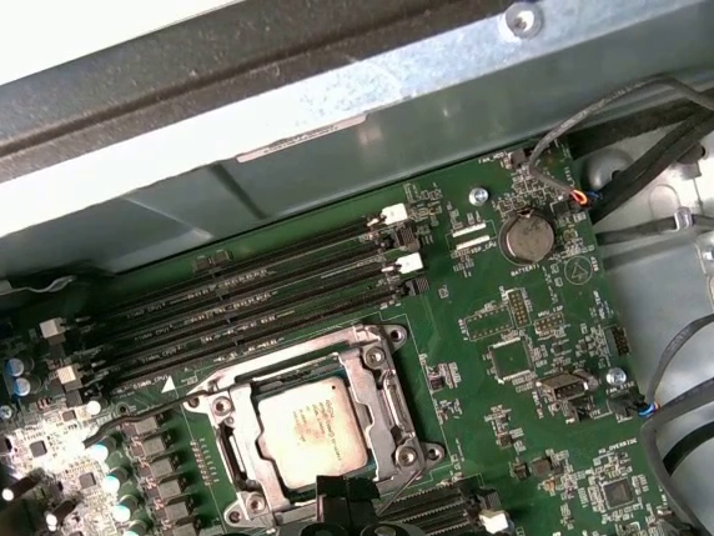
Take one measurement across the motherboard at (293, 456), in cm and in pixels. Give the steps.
Physical size ≈ 28.3 cm
Endpoints: (25, 535), (628, 359)
Size in pixels = √((628 - 25)² + (535 - 359)²) = 628 px
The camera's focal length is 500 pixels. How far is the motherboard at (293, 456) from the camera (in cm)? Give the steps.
Depth = focal length · physical size / size in pixels = 500 · 28.3 / 628 = 22.5 cm
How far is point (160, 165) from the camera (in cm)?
6.7
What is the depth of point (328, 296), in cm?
21.4
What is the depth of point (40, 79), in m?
0.064
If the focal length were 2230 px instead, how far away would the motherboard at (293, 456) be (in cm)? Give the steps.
Depth = focal length · physical size / size in pixels = 2230 · 28.3 / 628 = 100.5 cm
